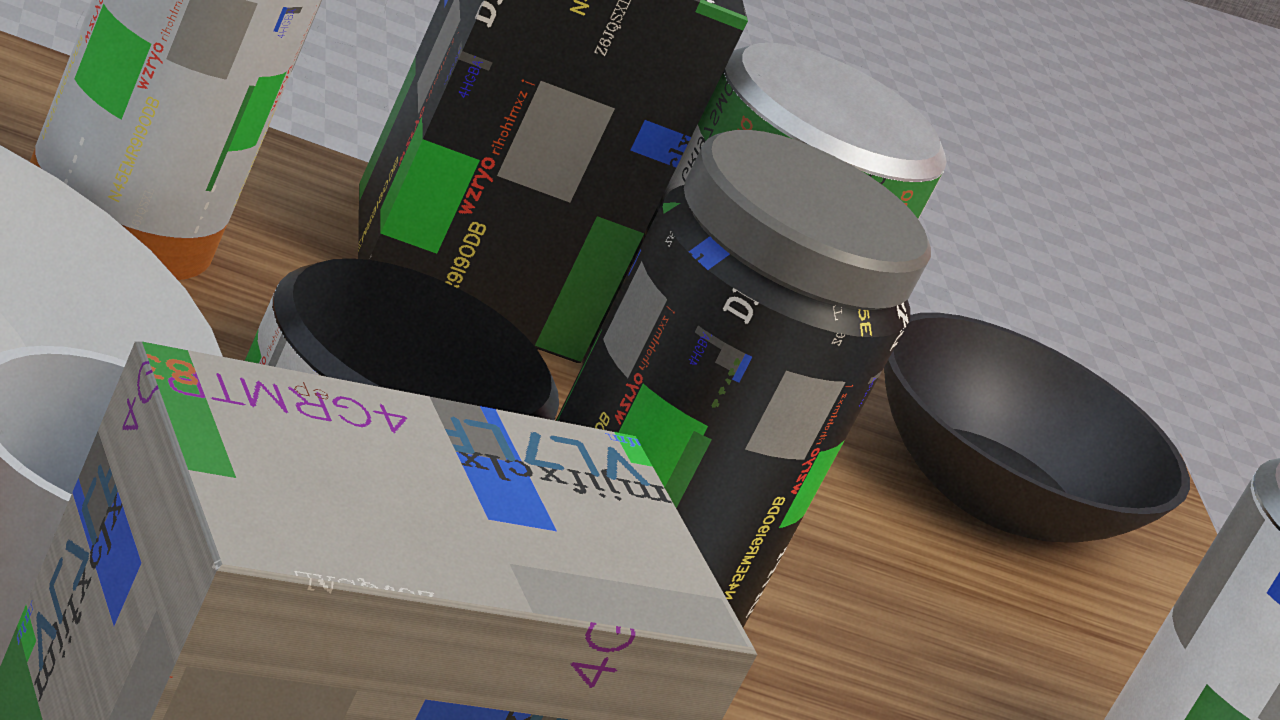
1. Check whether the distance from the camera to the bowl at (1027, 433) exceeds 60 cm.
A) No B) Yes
B) Yes
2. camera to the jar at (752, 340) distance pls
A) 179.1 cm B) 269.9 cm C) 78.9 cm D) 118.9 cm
C) 78.9 cm
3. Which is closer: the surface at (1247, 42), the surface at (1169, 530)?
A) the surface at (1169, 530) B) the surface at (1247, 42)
A) the surface at (1169, 530)
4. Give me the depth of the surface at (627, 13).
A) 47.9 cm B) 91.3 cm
B) 91.3 cm
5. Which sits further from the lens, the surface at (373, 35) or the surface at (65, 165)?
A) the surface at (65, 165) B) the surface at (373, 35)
B) the surface at (373, 35)
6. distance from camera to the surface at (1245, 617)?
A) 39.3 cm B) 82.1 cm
B) 82.1 cm
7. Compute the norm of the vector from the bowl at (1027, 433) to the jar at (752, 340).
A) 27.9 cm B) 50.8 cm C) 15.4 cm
A) 27.9 cm
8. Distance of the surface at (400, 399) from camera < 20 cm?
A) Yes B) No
B) No
